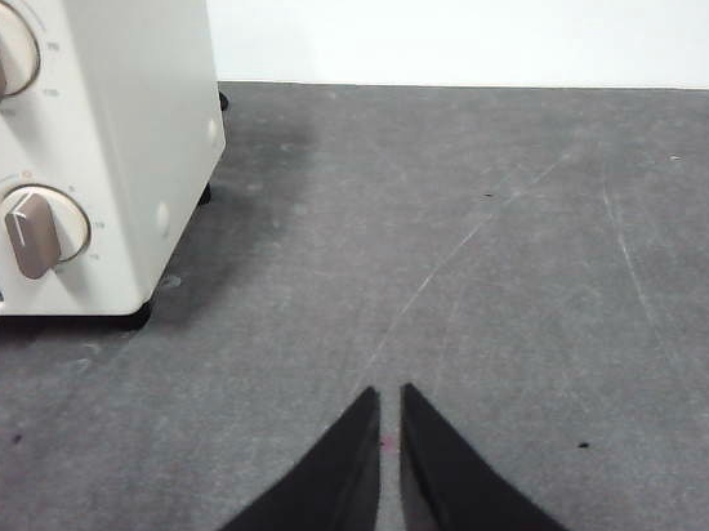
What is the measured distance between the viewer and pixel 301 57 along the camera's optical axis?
68.1 centimetres

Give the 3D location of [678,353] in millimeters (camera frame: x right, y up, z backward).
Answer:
(176, -48, -308)

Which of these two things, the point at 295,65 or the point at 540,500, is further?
the point at 295,65

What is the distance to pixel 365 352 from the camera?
30.8cm

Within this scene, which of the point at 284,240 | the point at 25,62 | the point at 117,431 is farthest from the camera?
the point at 284,240

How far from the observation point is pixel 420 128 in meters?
0.58

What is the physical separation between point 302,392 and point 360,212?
185mm

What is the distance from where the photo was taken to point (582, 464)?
249 millimetres

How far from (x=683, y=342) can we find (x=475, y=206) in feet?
0.59

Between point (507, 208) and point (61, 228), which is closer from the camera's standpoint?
point (61, 228)

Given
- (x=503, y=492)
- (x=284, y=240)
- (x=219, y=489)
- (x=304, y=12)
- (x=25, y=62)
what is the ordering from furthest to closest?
(x=304, y=12)
(x=284, y=240)
(x=219, y=489)
(x=25, y=62)
(x=503, y=492)

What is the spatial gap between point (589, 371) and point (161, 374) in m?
0.22

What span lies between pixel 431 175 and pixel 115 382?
30.1cm

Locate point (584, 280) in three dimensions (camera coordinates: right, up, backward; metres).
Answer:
(0.147, -0.009, -0.364)

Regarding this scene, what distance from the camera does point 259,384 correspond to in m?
0.29

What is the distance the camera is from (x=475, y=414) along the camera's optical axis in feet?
0.90

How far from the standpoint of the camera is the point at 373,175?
1.604 feet

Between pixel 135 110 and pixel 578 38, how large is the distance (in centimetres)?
55.7

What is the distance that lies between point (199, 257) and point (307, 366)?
0.13 meters

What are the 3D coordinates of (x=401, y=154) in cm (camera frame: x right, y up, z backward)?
(4.3, 10.2, -52.9)

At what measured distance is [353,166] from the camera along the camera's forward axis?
0.50 m

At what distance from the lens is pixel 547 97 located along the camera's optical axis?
67.2cm

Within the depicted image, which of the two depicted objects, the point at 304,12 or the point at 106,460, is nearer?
the point at 106,460
